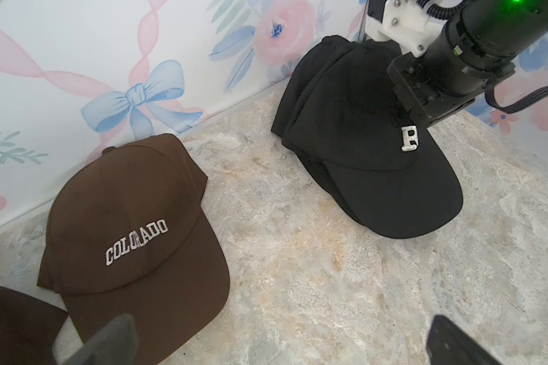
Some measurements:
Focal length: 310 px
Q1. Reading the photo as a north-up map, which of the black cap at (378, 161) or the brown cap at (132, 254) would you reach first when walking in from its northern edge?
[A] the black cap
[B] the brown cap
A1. [A] the black cap

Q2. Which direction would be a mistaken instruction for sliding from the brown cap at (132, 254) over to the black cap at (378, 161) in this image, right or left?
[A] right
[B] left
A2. [B] left

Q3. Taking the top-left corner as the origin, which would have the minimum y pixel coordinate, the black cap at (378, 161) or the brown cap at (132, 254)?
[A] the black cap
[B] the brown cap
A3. [A] the black cap

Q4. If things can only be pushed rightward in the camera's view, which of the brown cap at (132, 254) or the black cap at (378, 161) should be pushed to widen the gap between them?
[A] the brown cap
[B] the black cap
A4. [B] the black cap

